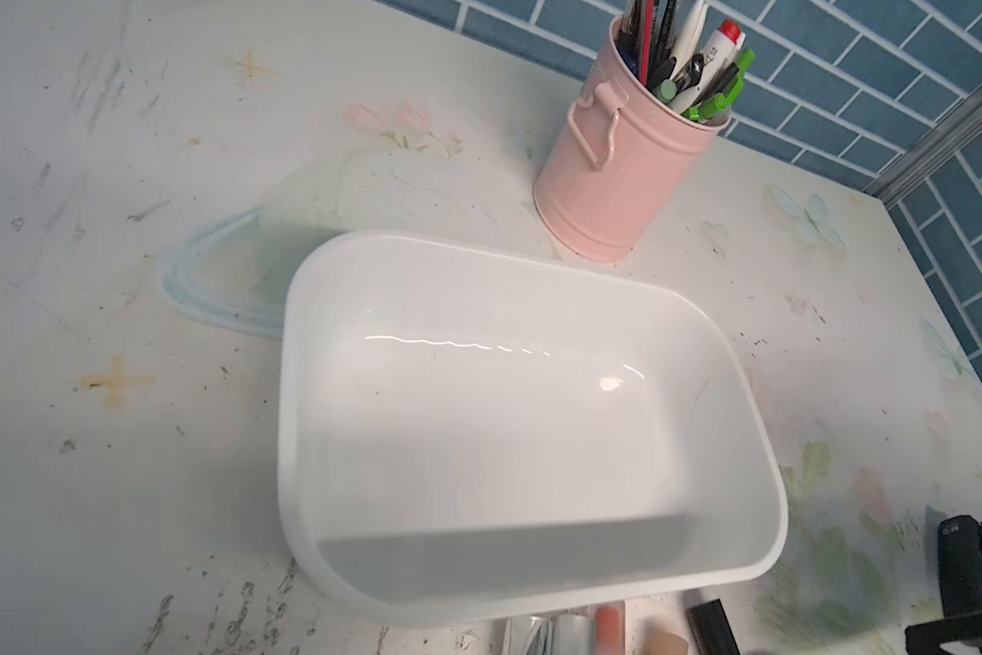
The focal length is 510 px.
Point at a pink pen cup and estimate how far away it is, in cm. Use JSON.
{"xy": [626, 152], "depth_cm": 32.4}
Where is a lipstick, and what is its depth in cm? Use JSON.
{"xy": [708, 615], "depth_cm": 28.2}
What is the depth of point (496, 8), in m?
0.463
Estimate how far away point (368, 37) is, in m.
0.384
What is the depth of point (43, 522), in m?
0.190
